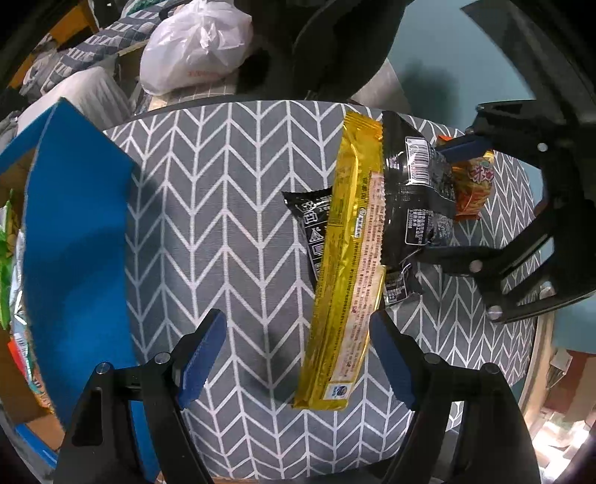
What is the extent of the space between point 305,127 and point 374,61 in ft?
1.030

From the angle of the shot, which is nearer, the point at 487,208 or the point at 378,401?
the point at 378,401

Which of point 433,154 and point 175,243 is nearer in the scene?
point 433,154

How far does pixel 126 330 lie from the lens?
0.144 m

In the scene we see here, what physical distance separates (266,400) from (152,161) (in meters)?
0.234

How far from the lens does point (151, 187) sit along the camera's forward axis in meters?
0.166

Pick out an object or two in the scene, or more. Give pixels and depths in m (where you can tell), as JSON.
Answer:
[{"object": "long yellow foil biscuit packet", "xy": [350, 261], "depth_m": 0.128}, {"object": "blue cardboard box", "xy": [75, 242]}, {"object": "grey chevron-cloth desk", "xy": [209, 209], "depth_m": 0.171}]

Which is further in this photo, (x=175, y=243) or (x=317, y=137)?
(x=317, y=137)

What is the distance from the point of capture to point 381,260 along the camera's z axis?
129 mm

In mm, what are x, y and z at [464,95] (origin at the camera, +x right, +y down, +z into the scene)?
(376, -352, 317)

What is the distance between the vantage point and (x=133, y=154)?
165 millimetres

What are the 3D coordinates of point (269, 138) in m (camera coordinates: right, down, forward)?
(-0.024, -0.098, 0.182)

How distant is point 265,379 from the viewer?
164 mm

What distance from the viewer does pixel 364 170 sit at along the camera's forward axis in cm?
12.4

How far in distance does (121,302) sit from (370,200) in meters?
0.202

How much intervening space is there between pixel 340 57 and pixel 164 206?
413 millimetres

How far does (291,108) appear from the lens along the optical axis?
0.186 m

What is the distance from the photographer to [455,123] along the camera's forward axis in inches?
14.89
